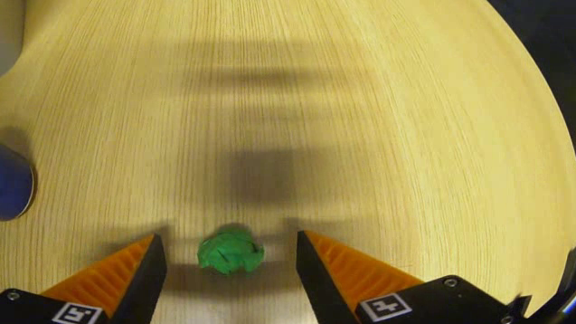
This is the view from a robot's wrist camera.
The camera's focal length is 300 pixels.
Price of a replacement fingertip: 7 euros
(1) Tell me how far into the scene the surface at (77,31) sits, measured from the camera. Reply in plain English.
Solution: It's roughly 17.1 cm from the lens.
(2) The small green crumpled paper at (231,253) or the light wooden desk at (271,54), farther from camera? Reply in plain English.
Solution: The light wooden desk is more distant.
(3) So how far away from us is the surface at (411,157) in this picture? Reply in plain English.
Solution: Approximately 18.8 cm.
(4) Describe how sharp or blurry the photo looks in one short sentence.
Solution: The photo is slightly soft, but the main shapes are still easy to make out.
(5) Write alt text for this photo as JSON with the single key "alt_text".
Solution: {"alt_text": "A small green crumpled object on a light wooden table between two black and orange gripper fingers."}
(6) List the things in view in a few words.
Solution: Gripper fingers, green crumpled object, wooden table, blue object, greyish object
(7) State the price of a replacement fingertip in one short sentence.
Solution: A replacement fingertip costs 7 euros.
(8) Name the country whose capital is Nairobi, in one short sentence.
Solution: Nairobi is the capital of Kenya.
